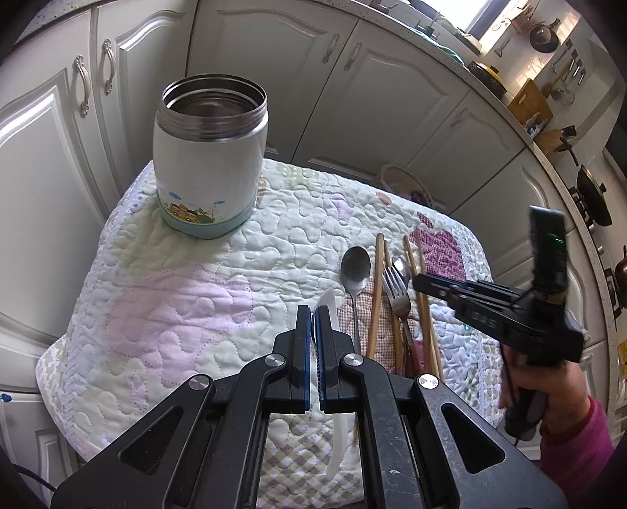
Operator: How far from the camera would you say point (469, 189) is in centimeters?
Robot: 101.8 centimeters
Operator: At what distance from the camera does point (154, 274) appear in centimeters?
Robot: 18.5 centimeters
Operator: I want the one farther from the camera, point (332, 355) or point (481, 350).
Robot: point (481, 350)
Operator: Between point (192, 77) and point (320, 282), how much farther out is the latter in centimeters?
Robot: 10.4 centimeters
Operator: Tell me the distance from the viewpoint to point (110, 262). Report lengths in centimeters.
Robot: 17.1 centimeters
Operator: Can you measure point (469, 189) to point (320, 282) in centimeters?
Robot: 118.2 centimeters
